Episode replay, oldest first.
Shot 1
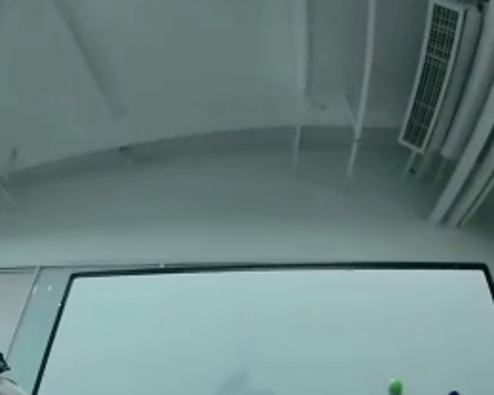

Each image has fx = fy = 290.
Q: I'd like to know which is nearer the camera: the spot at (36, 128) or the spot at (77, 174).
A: spot at (36, 128)
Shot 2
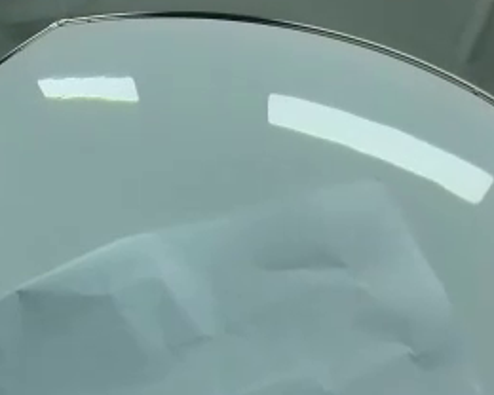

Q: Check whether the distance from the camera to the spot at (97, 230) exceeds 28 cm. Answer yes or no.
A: no
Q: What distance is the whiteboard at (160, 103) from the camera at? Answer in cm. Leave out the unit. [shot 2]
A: 23
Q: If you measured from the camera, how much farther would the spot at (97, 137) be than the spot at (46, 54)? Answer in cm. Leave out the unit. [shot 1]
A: 54
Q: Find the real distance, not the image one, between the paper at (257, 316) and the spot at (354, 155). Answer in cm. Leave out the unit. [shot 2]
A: 13
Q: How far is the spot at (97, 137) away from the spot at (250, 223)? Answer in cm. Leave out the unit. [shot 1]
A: 145
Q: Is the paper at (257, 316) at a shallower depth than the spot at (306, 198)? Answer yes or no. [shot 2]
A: yes
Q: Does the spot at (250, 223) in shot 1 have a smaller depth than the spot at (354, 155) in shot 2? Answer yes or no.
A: no
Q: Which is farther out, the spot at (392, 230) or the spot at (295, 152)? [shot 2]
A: spot at (295, 152)
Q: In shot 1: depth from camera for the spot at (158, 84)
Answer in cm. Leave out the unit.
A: 209
